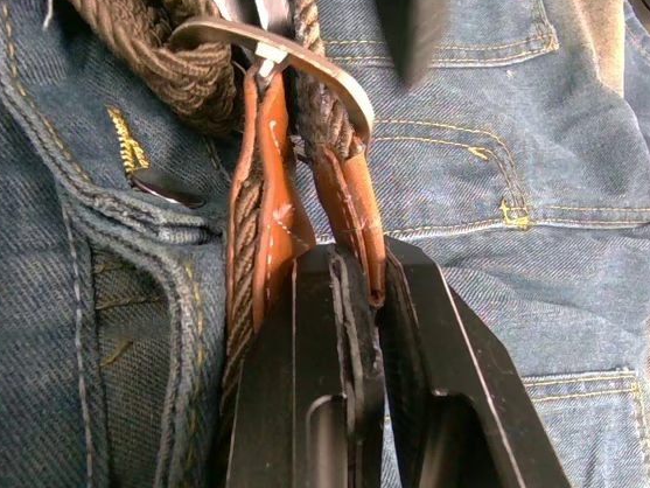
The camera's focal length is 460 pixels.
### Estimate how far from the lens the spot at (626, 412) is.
22.6 centimeters

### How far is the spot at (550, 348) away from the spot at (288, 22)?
17.2 centimeters

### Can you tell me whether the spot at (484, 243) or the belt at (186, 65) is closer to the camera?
The belt at (186, 65)

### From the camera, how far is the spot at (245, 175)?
8.6 centimeters

